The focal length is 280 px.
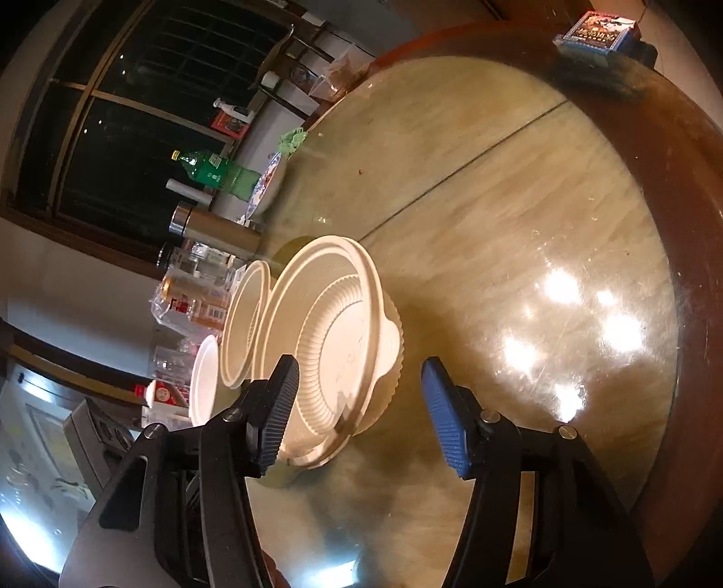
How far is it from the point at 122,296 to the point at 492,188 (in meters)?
1.947

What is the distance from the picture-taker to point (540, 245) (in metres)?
0.142

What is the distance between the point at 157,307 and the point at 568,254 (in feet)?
2.140

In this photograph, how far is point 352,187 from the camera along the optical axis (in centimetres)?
33.9

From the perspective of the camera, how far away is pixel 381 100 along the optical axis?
36.3 cm

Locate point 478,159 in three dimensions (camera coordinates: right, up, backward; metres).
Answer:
(0.099, 0.111, -0.194)

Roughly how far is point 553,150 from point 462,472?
0.203 m

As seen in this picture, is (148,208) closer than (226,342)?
No

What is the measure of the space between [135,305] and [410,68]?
6.175ft

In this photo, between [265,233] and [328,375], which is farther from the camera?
[265,233]

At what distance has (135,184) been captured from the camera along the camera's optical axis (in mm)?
1149

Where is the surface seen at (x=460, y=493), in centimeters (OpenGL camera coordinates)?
(6.3, -12.1, -13.1)

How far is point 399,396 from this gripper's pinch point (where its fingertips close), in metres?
0.080

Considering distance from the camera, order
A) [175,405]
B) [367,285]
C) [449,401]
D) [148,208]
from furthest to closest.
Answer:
[148,208] > [175,405] > [367,285] > [449,401]

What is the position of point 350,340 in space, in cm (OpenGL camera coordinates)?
(-0.5, -3.3, -20.1)

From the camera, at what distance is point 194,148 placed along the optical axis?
1.211 metres

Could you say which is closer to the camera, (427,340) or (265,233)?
(427,340)

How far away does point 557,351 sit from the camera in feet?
0.389

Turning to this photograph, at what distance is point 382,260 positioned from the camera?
25.2 centimetres

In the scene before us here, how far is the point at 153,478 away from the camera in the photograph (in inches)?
1.84

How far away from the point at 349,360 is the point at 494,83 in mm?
297

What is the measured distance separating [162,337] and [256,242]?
158.2 cm

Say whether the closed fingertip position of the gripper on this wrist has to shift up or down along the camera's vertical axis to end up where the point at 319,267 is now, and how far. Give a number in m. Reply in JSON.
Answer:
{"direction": "up", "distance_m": 0.057}

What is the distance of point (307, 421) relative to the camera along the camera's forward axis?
0.596 feet

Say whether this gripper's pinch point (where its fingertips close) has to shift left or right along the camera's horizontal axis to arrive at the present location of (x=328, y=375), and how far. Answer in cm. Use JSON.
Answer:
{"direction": "left", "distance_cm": 2.3}

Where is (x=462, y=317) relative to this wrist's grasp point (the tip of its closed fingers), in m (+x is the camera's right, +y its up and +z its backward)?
(0.067, 0.022, -0.044)

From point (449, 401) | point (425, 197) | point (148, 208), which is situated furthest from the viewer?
point (148, 208)
